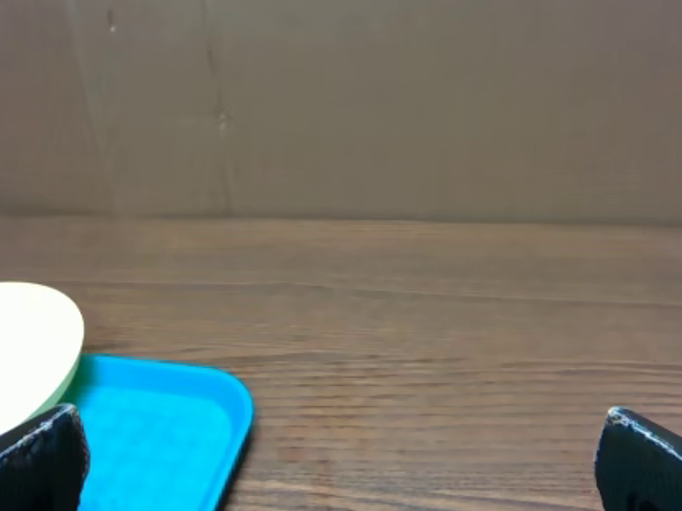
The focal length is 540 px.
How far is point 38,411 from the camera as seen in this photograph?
320 millimetres

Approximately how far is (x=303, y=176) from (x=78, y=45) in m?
0.27

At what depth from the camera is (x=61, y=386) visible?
330 mm

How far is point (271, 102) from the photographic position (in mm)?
560

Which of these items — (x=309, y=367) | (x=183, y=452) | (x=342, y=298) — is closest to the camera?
(x=183, y=452)

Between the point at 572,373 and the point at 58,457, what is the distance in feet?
1.20

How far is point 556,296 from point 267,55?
0.36m

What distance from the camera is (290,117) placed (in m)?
0.57

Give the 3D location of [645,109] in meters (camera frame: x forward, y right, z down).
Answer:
(0.522, 0.301, -0.145)

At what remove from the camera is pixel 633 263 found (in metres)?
0.52

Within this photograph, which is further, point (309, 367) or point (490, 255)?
point (490, 255)

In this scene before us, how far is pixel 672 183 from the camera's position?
1.827 feet

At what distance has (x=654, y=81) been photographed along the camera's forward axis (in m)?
0.51

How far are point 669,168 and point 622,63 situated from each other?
127 millimetres

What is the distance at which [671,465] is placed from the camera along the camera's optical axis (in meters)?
0.07

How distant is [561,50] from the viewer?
0.50m

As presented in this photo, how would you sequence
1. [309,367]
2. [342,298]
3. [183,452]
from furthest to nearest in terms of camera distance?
[342,298] > [309,367] > [183,452]

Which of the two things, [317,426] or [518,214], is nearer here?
[317,426]

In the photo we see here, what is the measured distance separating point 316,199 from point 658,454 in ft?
1.79

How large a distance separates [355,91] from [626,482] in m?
0.50

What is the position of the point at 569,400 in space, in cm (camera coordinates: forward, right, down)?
(35.9, 15.3, 9.7)

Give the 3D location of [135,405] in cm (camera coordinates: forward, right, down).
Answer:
(35.7, -13.7, 10.0)

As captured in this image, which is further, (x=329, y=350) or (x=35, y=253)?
(x=35, y=253)
